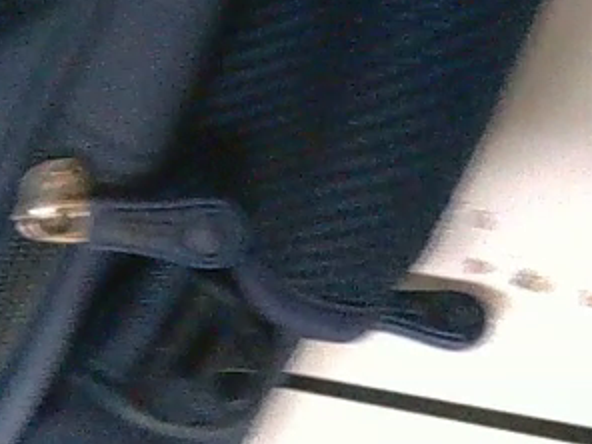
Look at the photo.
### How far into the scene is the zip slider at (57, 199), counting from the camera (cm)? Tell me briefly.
Relative to the camera, the zip slider at (57, 199) sits at a depth of 12.5 centimeters.

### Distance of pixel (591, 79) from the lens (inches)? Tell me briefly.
The camera sees pixel (591, 79) at a depth of 6.5 inches.

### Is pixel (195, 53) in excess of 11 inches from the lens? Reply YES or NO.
NO.

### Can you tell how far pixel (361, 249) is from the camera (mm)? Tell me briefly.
The distance from the camera to pixel (361, 249) is 130 millimeters.

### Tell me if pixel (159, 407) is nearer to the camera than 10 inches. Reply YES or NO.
YES.

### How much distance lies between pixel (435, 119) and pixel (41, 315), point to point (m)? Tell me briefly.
Taking depth into account, pixel (435, 119) and pixel (41, 315) are 0.074 meters apart.

